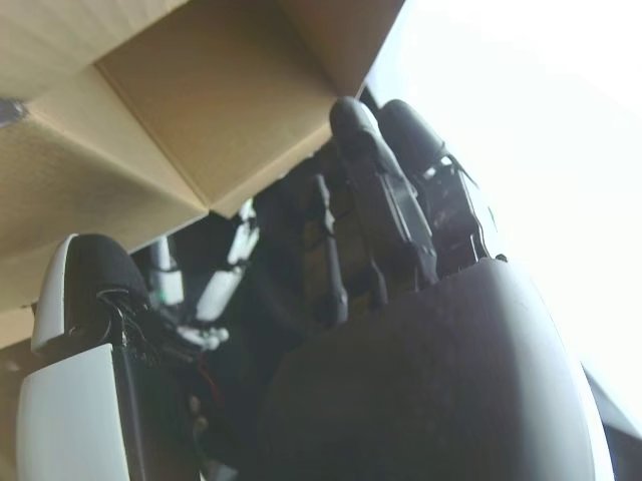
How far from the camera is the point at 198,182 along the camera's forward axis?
0.23 metres

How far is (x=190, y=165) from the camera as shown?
0.744 feet

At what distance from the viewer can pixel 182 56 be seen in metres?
0.23
